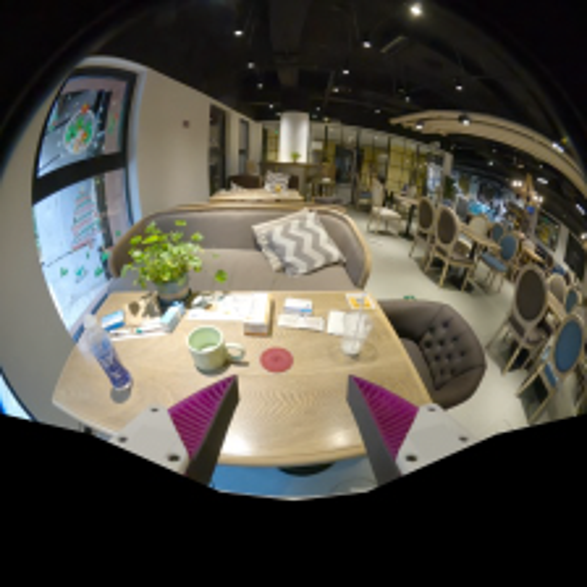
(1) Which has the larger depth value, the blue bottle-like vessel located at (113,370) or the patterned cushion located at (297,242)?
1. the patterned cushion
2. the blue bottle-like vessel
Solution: 1. the patterned cushion
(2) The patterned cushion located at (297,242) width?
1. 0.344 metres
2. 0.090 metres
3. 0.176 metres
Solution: 1. 0.344 metres
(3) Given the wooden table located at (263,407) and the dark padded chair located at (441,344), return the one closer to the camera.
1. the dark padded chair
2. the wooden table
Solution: 2. the wooden table
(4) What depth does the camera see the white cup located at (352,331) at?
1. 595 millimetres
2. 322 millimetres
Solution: 1. 595 millimetres
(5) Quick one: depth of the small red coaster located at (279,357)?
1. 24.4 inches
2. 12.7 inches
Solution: 1. 24.4 inches
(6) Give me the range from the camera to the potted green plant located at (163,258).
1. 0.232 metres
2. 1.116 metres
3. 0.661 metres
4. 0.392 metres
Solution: 3. 0.661 metres
